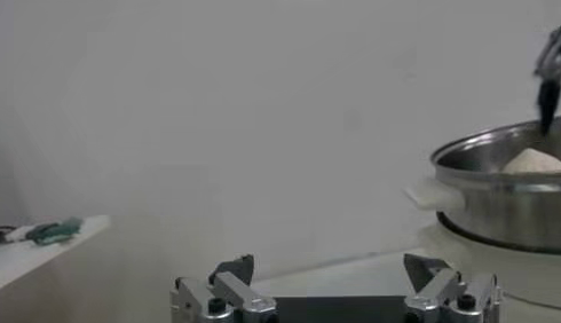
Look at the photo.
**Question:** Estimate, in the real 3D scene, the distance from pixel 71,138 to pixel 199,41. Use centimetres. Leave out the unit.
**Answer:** 31.4

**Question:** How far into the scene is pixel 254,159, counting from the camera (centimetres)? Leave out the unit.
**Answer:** 73.4

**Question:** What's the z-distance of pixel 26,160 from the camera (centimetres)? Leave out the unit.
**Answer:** 77.4

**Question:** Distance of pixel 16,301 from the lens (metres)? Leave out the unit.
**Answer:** 0.830

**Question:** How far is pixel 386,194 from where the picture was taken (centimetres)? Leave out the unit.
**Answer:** 72.2

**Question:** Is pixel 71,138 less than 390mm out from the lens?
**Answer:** No

